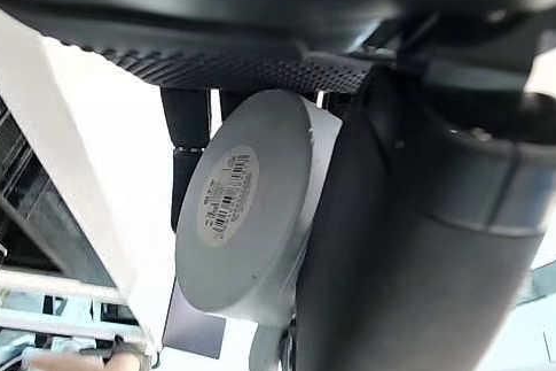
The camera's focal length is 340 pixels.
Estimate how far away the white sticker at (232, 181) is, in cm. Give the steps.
True span ~ 3.0 cm
Edge pixels: (208, 245), (247, 146)
Apparent span = sqrt((247 - 208)**2 + (245 - 146)**2) = 106 px
Depth = focal length * true span / apparent span = 340 * 3.0 / 106 = 9.6 cm
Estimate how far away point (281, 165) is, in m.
0.08
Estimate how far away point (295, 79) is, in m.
0.09
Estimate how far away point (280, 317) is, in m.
0.08
